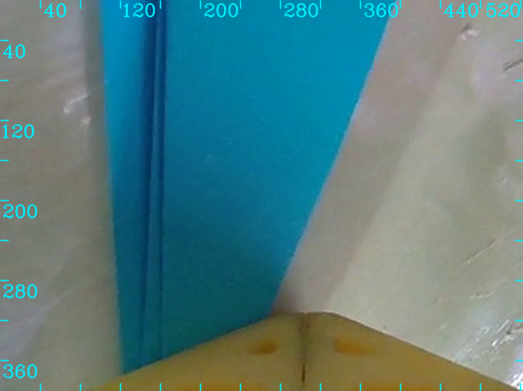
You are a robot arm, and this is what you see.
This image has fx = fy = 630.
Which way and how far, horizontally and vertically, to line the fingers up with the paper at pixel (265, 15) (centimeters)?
Go 0.5 centimetres left and 4.6 centimetres up.
